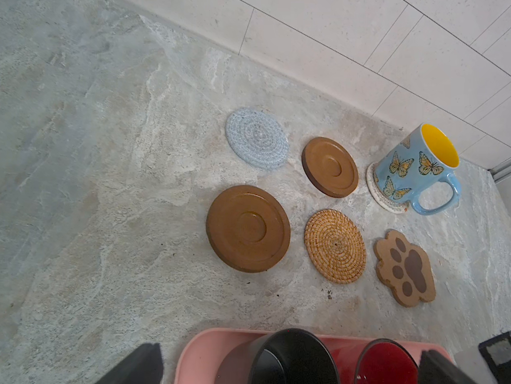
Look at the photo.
How far is the fingertip position from the back black cup @ [293, 382]? approximately 23.0 cm
